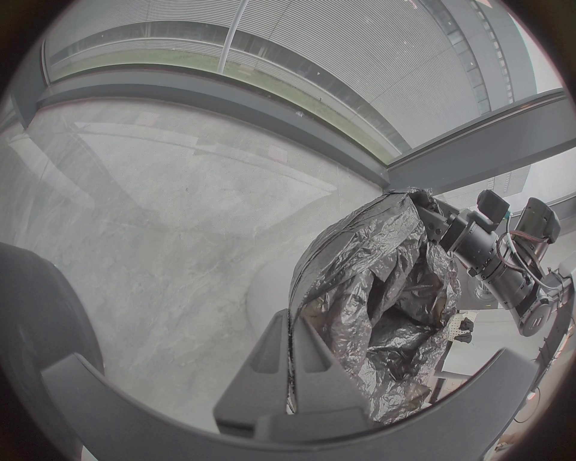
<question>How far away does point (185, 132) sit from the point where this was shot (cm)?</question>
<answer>24.7</answer>
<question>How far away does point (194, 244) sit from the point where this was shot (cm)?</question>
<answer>23.7</answer>
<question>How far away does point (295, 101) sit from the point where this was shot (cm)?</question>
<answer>33.3</answer>
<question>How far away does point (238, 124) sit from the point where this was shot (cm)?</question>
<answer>30.7</answer>
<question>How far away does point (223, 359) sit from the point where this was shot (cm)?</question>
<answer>22.2</answer>
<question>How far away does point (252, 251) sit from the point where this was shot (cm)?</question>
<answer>28.3</answer>
